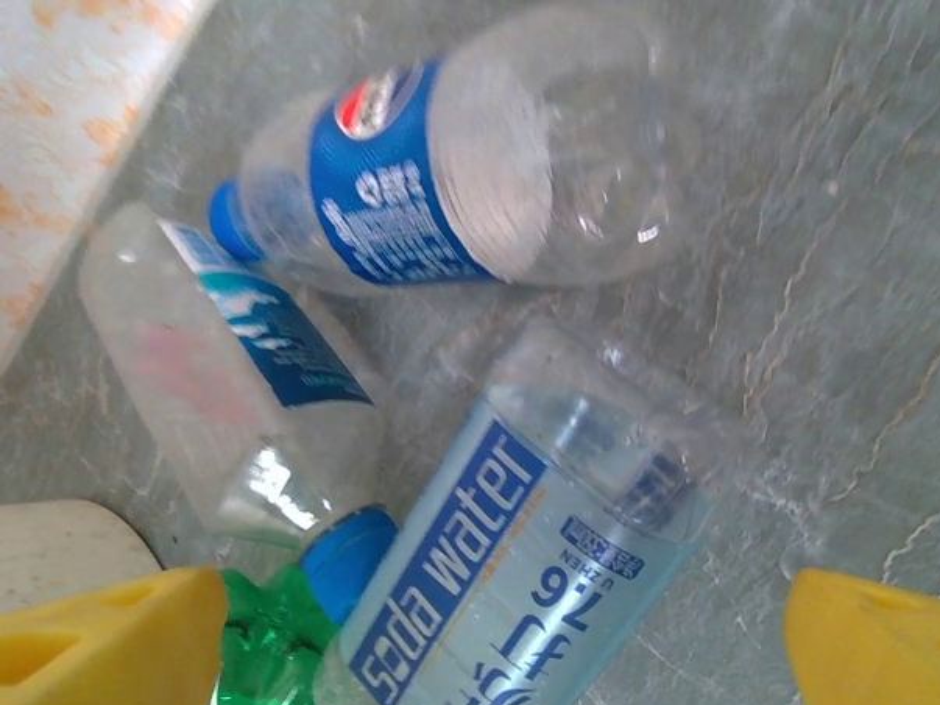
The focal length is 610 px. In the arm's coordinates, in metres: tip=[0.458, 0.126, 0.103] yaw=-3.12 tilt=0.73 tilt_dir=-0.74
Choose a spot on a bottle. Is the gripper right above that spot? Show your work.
Bottle: at (558, 515)
Where the gripper would land: (584, 557)
Gap right in the picture ≈ -0.005 m
Gap up in the picture ≈ 0.007 m
Picture right, in the arm's axes = (cos(yaw), sin(yaw)) = (cos(-3.12), sin(-3.12)) = (-1.000, -0.022)
Picture up, in the arm's axes = (-sin(yaw), cos(yaw)) = (0.022, -1.000)
Move = gap right * picture right + gap up * picture up = -0.005 * (-1.000, -0.022) + 0.007 * (0.022, -1.000) = (0.005, -0.007) m
Goal = tip + move = (0.458, 0.126) + (0.005, -0.007) = (0.463, 0.119) m
Length of the move = sqrt(0.005^2 + (-0.007)^2) = 0.009 m
Lined up (within 0.02 m)? 0.009 < 0.02, so yes
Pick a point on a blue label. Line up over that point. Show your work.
Blue label: at (382, 219)
Where the gripper would land: (584, 557)
Gap right in the picture ≈ -0.055 m
Gap up in the picture ≈ 0.073 m
Picture right, in the arm's axes = (cos(yaw), sin(yaw)) = (cos(-3.12), sin(-3.12)) = (-1.000, -0.022)
Picture up, in the arm's axes = (-sin(yaw), cos(yaw)) = (0.022, -1.000)
Move = gap right * picture right + gap up * picture up = -0.055 * (-1.000, -0.022) + 0.073 * (0.022, -1.000) = (0.057, -0.072) m
Goal = tip + move = (0.458, 0.126) + (0.057, -0.072) = (0.515, 0.054) m
Length of the move = sqrt(0.057^2 + (-0.072)^2) = 0.092 m
Lined up before the move (within 0.02 m)? 0.092 >= 0.02, so no
